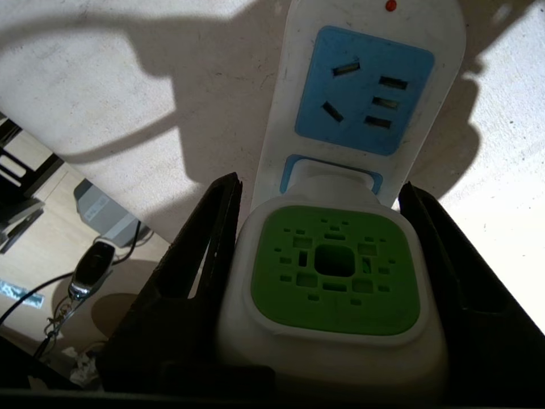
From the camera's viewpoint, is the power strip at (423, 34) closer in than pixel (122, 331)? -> No
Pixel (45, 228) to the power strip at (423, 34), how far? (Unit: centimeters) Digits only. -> 145
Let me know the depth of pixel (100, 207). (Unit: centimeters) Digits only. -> 87
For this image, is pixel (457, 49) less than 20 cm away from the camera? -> Yes
